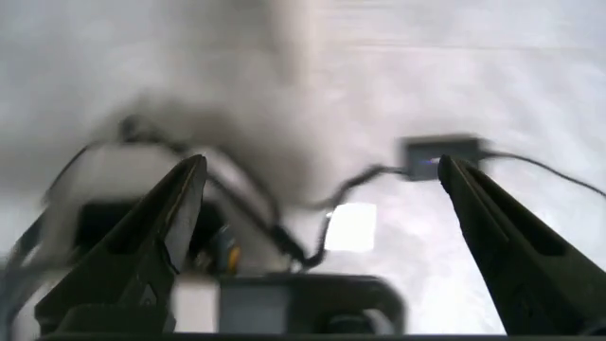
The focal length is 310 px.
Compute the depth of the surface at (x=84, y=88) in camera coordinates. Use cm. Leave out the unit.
79.8
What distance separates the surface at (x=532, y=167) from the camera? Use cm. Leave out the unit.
79.6
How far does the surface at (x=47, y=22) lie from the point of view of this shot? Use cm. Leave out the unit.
78.5
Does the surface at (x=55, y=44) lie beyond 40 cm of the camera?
Yes
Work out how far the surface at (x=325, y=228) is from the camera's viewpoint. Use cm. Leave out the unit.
82.9
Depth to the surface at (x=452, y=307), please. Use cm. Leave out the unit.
83.9
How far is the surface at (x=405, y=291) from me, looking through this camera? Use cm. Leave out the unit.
83.4
